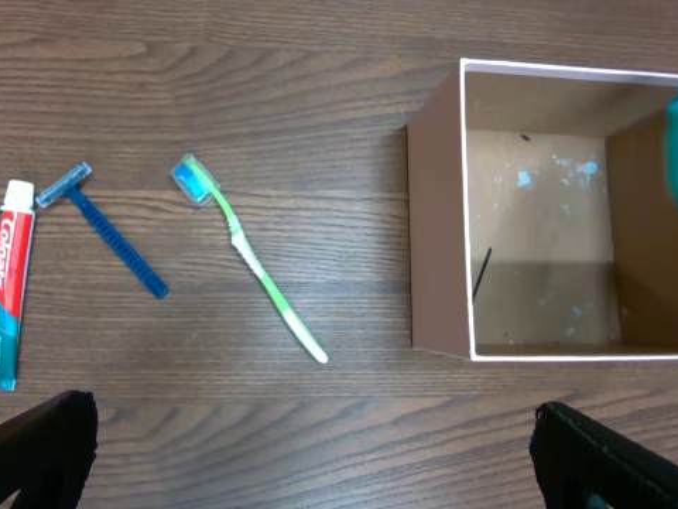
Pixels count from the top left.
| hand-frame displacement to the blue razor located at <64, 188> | 17.9 cm to the left, 2.9 cm down, 24.6 cm forward. |
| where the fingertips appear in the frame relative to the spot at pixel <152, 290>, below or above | Below. |
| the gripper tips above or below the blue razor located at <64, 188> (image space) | Below. |
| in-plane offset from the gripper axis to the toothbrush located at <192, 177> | 9.0 cm to the left, 2.7 cm down. |
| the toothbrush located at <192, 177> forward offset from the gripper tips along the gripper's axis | 26.5 cm. |
